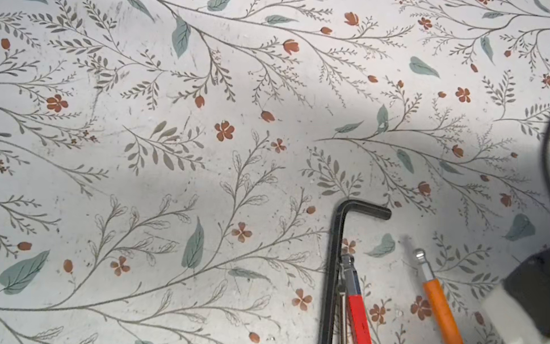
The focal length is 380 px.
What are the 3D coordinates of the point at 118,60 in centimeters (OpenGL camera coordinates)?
(-12.8, 8.4, -31.0)

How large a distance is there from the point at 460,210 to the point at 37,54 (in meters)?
0.363

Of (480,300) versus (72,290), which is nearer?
(72,290)

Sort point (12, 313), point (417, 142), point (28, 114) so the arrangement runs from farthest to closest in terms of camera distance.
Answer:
point (417, 142), point (28, 114), point (12, 313)

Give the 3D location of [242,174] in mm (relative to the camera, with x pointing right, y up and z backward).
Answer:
(-26, -3, -298)

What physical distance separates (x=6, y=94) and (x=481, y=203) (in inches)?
15.40

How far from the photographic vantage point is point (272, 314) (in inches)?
10.36

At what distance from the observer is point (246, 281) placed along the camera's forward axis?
0.267m

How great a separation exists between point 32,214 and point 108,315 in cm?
8.4

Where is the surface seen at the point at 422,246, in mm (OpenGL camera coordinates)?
(116, -56, -311)

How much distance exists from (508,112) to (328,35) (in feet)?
0.614

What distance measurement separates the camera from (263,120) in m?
0.321

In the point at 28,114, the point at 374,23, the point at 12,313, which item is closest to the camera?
the point at 12,313

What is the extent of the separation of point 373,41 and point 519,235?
8.18 inches

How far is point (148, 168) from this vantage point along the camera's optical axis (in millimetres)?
282

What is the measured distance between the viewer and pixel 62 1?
1.043 feet

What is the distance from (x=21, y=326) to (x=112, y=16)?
237 mm

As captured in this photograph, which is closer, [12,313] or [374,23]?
[12,313]

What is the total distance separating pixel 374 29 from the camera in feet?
1.279

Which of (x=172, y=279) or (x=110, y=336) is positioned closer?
(x=110, y=336)

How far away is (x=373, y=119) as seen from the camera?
0.348 m

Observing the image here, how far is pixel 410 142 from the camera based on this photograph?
34.8cm

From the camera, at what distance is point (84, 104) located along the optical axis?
0.947 feet
